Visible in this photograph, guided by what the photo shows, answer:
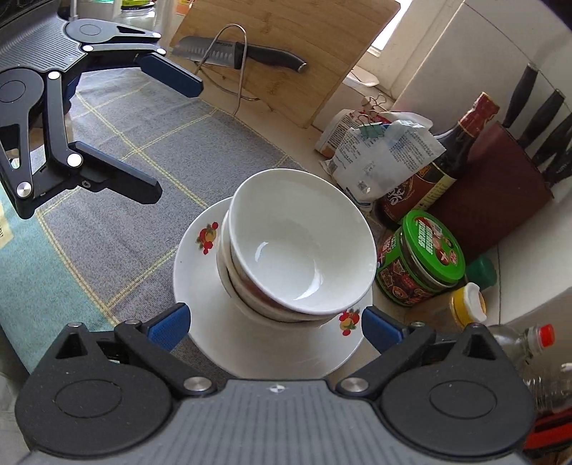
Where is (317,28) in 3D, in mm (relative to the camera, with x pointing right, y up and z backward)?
(59, 306, -282)

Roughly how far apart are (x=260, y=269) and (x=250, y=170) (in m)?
0.196

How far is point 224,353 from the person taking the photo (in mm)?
181

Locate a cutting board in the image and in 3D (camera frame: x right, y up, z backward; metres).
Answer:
(286,47), at (0.015, 0.289, -0.311)

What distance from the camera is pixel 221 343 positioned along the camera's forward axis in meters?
0.188

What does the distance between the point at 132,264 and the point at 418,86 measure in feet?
1.473

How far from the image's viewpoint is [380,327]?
0.115 metres

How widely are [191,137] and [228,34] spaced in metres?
0.200

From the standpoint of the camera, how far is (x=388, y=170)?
1.027ft

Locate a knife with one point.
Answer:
(268, 56)

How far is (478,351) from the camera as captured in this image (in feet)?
0.210

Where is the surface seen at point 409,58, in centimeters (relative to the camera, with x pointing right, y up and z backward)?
(24.5, 34.5, -35.5)

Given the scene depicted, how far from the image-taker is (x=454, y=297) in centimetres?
23.7

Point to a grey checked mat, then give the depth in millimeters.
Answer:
(161,143), 320 millimeters

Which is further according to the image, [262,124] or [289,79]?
[262,124]

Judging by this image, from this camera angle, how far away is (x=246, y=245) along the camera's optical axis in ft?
0.594

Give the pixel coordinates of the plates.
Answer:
(250, 340)

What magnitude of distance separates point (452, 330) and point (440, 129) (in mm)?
294

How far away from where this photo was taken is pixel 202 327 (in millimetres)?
189

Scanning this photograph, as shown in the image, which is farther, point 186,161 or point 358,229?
point 186,161
